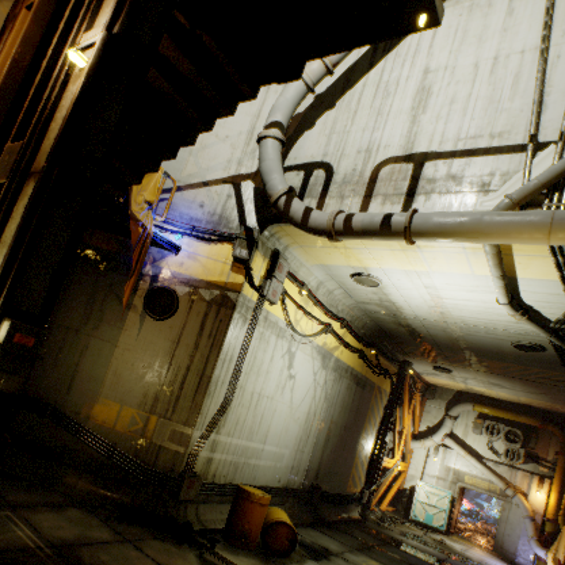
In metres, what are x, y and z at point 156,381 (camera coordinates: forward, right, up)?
(9.38, -2.87, -2.26)

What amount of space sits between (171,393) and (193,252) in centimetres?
335

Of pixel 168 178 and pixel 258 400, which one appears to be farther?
pixel 258 400

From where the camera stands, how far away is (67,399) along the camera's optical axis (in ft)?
29.8

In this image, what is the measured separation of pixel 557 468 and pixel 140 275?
67.0 ft

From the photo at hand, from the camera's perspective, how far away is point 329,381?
47.3 ft

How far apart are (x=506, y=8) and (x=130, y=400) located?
1096cm

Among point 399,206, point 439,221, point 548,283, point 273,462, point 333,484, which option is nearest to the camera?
point 439,221

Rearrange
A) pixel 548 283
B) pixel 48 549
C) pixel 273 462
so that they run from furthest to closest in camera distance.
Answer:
pixel 273 462 > pixel 548 283 > pixel 48 549

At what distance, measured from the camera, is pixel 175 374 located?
9461 mm

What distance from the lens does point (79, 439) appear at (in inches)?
349

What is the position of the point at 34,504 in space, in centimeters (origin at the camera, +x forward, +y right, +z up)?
(708, -454, -407)

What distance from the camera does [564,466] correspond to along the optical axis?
1998 centimetres

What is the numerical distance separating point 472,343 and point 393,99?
8620mm

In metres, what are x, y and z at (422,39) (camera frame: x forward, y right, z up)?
(10.32, 2.89, 5.10)

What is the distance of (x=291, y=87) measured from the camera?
9941 millimetres

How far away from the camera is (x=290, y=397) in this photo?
12435 mm

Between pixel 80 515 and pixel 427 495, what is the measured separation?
62.5 feet

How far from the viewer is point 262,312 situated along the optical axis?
10881mm

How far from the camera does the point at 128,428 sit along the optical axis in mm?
9037

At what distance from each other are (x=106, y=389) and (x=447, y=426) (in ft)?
62.6

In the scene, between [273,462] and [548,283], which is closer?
[548,283]

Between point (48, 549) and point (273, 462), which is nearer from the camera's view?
point (48, 549)
